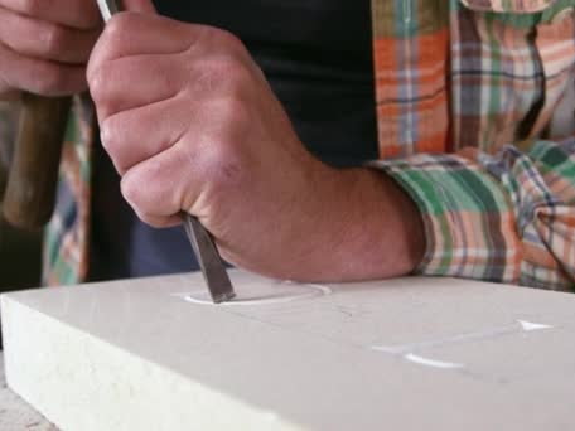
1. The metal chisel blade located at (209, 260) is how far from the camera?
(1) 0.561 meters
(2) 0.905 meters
(1)
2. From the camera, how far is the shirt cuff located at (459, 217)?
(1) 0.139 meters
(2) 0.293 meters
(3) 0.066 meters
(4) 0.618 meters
(4)
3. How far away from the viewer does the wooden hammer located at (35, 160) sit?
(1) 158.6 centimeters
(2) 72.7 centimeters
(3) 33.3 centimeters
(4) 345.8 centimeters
(2)
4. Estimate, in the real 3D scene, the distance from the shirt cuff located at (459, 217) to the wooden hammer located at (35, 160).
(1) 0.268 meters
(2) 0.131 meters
(1)
